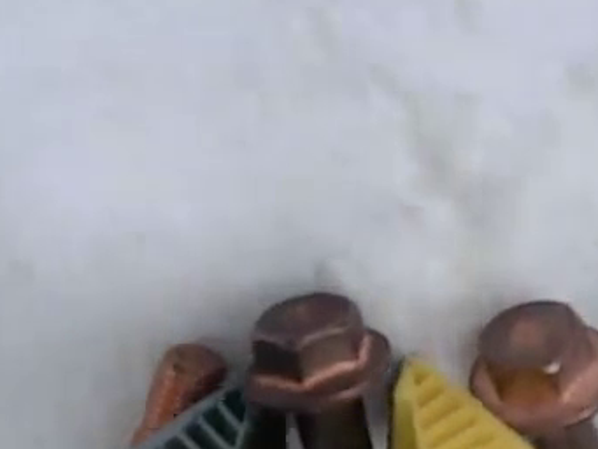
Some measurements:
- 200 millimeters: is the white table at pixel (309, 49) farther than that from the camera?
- no
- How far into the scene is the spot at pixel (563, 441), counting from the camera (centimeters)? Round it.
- around 11 centimeters
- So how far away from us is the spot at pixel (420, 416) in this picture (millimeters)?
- around 107 millimeters
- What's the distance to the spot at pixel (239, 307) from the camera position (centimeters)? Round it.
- around 12 centimeters
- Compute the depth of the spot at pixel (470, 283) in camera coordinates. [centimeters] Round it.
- around 12 centimeters
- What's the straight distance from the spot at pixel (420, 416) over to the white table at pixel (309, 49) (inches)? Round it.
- around 2 inches
